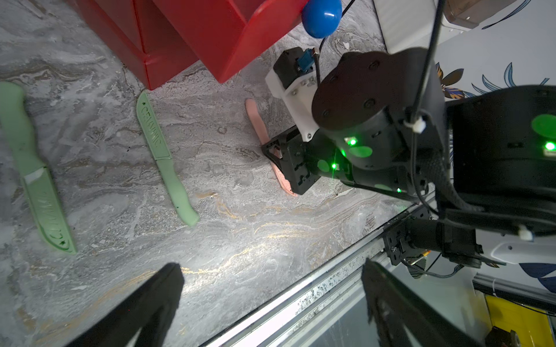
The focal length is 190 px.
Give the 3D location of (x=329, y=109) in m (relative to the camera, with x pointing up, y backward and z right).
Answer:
(0.039, -0.148, 0.043)

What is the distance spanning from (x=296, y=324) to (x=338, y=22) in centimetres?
36.9

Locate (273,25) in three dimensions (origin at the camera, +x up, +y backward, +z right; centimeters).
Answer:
(8.0, -12.0, 0.0)

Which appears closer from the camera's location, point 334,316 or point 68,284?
point 68,284

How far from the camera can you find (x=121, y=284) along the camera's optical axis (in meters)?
0.21

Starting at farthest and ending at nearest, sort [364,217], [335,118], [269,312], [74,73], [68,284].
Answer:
[364,217] > [269,312] > [74,73] > [68,284] > [335,118]

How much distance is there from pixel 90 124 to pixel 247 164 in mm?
190

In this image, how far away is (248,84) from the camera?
12.65 inches

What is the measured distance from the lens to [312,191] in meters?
0.35

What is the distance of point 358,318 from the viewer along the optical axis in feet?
1.19

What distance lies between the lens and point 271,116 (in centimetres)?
33.4

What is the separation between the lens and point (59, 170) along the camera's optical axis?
20.4 cm

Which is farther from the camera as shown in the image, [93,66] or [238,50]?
[93,66]

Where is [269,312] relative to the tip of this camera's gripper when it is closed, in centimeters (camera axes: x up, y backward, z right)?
(-15.4, -19.2, -0.7)

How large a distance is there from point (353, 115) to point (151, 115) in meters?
0.24

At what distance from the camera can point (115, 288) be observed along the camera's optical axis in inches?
8.38

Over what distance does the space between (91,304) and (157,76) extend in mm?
242

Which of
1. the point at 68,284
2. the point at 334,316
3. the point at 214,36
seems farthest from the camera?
the point at 334,316

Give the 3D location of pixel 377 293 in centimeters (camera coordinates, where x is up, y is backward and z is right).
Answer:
(-5.3, -8.5, 4.5)

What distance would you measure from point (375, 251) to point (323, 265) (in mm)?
140

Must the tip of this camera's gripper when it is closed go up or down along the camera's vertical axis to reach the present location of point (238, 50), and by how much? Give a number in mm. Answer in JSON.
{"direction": "up", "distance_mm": 110}

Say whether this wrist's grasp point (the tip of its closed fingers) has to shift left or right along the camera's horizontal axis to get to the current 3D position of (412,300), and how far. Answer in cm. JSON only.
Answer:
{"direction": "right", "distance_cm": 4.8}

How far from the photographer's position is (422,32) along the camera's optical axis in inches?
18.46

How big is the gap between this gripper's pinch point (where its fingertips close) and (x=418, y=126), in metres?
0.11

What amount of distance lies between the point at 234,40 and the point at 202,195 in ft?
0.68

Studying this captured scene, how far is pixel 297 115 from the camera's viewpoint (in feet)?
0.70

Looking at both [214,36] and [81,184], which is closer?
[214,36]
